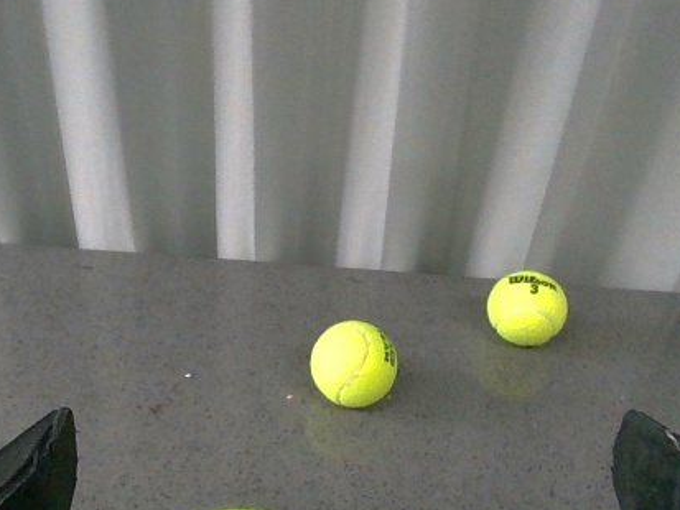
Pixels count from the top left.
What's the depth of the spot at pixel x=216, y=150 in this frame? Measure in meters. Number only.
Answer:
0.667
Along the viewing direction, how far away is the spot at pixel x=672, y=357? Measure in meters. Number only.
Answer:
0.629
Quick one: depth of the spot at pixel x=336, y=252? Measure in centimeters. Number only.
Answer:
72.5
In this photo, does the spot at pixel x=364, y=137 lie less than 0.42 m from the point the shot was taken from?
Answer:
no
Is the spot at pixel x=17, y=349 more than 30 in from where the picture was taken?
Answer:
no
